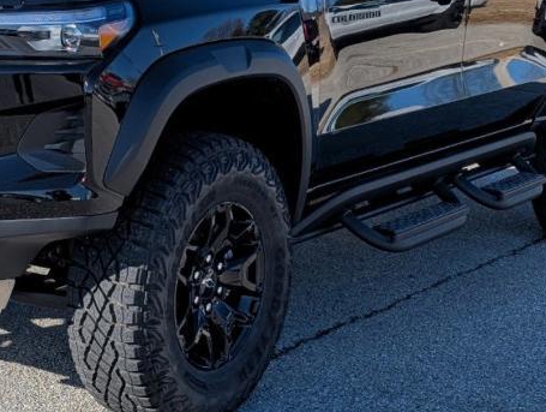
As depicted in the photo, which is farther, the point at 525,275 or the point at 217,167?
the point at 525,275

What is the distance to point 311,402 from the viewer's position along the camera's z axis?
3992 mm

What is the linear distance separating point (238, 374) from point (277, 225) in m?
0.46

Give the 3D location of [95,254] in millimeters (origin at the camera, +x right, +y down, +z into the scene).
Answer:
(-485, 132, 3459)

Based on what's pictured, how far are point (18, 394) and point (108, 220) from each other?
0.85 m

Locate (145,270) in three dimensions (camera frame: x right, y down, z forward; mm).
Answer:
(-342, 175, 3418)

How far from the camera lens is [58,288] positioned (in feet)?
12.0

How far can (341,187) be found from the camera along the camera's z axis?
4472 millimetres

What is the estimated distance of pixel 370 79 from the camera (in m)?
4.33

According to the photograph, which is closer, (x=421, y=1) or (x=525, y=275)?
(x=421, y=1)

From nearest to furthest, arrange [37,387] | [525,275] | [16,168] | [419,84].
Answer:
[16,168]
[37,387]
[419,84]
[525,275]

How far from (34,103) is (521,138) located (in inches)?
120

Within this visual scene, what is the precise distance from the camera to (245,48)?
3.65m

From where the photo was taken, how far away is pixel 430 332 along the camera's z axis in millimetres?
4744

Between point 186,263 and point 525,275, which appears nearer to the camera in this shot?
point 186,263

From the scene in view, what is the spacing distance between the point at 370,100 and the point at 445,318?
39.9 inches

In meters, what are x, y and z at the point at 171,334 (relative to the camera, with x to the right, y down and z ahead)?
(-0.28, 0.36, 3.54)

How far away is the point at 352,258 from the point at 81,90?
9.09 feet

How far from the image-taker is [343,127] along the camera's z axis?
14.0 feet

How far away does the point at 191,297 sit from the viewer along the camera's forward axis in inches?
145

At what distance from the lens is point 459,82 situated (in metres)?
4.92

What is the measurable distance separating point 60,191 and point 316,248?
111 inches

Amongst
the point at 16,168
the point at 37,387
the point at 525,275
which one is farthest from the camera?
the point at 525,275
